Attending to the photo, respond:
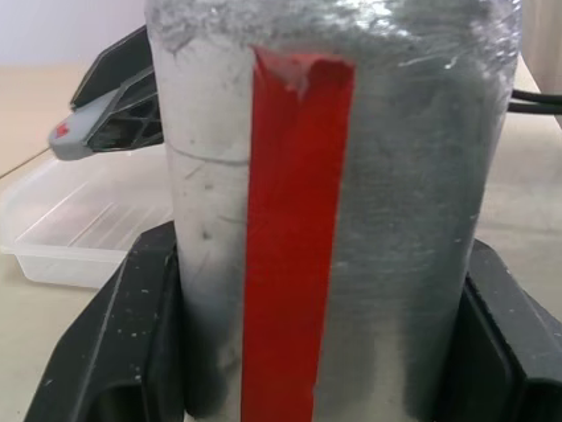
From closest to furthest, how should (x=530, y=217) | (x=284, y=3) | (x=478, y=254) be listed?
(x=284, y=3)
(x=478, y=254)
(x=530, y=217)

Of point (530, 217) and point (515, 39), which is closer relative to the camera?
point (515, 39)

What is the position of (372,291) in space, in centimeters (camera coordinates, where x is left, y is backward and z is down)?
(-1.1, -6.2, 0.9)

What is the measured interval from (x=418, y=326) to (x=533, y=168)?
0.27 metres

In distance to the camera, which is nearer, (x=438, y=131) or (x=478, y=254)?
(x=438, y=131)

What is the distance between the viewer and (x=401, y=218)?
6.0 cm

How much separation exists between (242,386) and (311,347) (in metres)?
0.01

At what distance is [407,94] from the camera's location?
5.7 centimetres

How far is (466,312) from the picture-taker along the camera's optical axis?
0.07m

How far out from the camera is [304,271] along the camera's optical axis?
0.199 feet

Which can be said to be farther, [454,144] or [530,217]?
[530,217]

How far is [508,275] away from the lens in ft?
0.25

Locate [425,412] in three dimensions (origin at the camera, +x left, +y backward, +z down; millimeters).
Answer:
(-21, -77, 29)

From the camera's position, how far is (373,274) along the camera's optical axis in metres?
0.06

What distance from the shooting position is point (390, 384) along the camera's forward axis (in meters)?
0.07

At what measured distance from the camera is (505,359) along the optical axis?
0.06 metres

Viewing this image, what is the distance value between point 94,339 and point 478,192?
0.163ft

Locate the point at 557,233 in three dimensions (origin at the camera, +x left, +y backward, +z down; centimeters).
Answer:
(-12.8, -24.9, 1.0)

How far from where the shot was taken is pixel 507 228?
0.26 meters

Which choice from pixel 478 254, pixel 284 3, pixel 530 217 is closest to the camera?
pixel 284 3

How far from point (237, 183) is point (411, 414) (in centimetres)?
4.2
